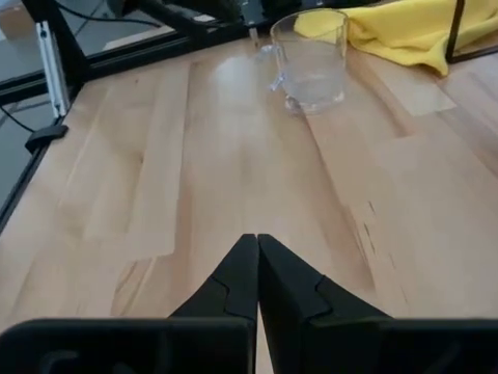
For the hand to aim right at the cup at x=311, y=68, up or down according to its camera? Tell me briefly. That's a move up.
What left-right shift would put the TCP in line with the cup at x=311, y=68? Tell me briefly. 7.3 centimeters to the right, roughly.
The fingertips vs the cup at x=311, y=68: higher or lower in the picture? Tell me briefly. In the picture, the fingertips appear lower than the cup at x=311, y=68.
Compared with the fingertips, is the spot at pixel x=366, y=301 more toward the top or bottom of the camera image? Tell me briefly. The spot at pixel x=366, y=301 is closer to the bottom edge than the fingertips.
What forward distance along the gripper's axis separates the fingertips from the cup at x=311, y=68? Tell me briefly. 26.5 centimeters ahead.
